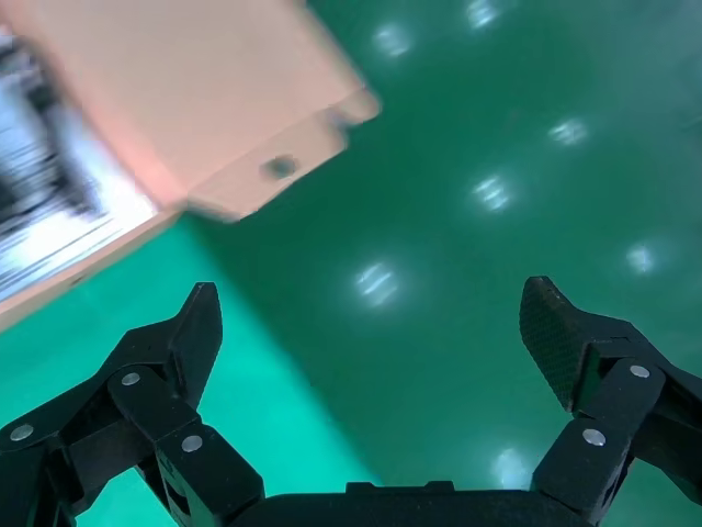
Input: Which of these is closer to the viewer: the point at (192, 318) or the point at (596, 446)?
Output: Pretty sure it's the point at (596, 446).
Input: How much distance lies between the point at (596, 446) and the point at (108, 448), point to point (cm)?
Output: 9.1 centimetres
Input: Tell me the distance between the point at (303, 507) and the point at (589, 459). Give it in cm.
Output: It's about 4.6 centimetres.
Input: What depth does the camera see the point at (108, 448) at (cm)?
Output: Approximately 9.5 centimetres.
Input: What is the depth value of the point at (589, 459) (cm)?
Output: Looks like 7.6 centimetres.
